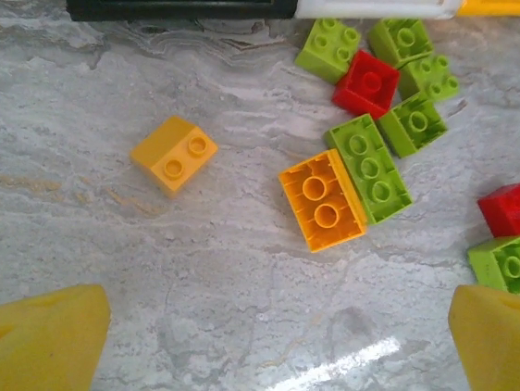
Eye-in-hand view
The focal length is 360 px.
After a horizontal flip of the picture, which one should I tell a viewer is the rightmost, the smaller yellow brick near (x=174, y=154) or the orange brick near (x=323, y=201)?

the smaller yellow brick

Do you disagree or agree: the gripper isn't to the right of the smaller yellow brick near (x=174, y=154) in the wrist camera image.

disagree

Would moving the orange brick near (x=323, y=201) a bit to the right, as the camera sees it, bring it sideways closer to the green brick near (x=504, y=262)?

yes

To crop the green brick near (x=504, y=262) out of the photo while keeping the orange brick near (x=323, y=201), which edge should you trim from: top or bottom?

bottom

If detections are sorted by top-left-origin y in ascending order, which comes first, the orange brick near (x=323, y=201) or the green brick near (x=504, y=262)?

the orange brick

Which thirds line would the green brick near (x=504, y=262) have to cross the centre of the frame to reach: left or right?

left

